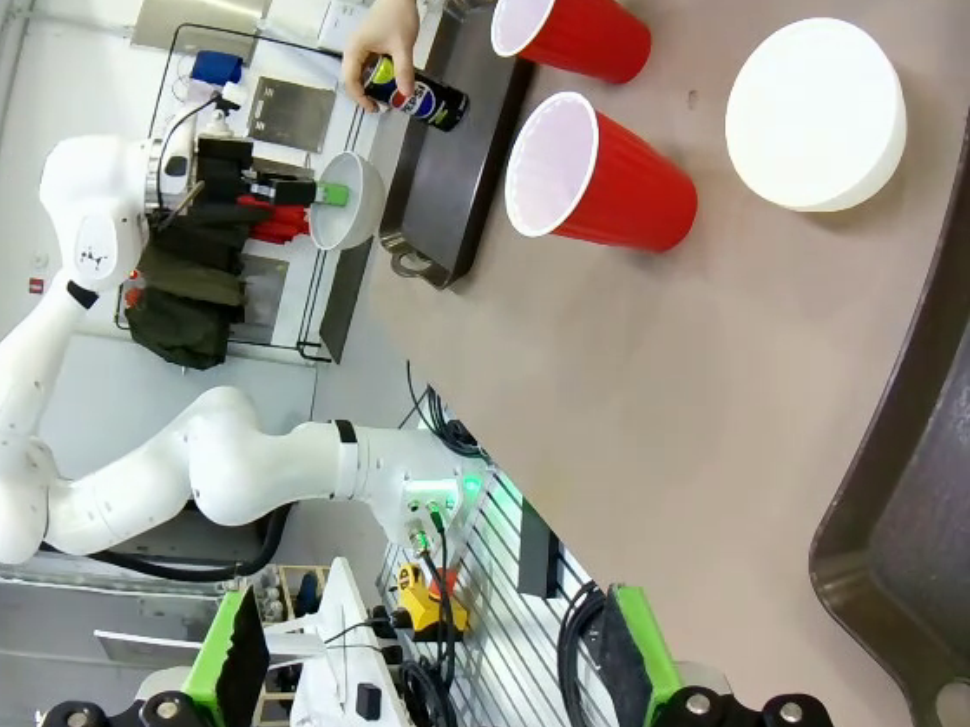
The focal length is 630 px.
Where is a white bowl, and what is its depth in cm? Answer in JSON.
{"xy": [339, 228], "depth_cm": 70.5}
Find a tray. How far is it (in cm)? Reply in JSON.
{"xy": [891, 549], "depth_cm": 24.2}
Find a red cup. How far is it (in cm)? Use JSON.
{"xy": [597, 202], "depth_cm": 34.4}
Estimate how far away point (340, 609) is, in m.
1.165
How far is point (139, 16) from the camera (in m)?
2.968
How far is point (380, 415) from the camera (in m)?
3.347
